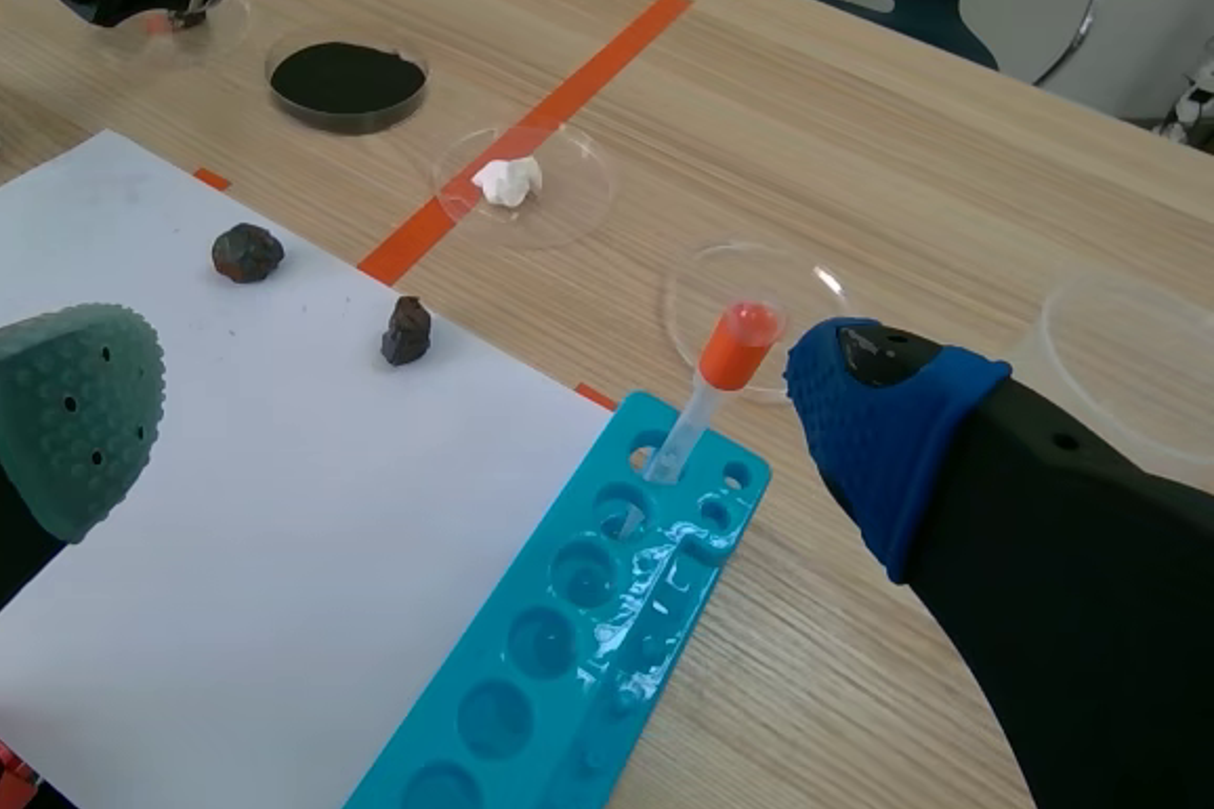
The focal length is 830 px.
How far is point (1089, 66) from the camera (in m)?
1.672
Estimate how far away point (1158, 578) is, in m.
0.065
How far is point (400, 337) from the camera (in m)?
0.337
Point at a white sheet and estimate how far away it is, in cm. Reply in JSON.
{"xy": [271, 478], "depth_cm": 31.0}
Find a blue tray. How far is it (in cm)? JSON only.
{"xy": [542, 688], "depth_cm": 20.5}
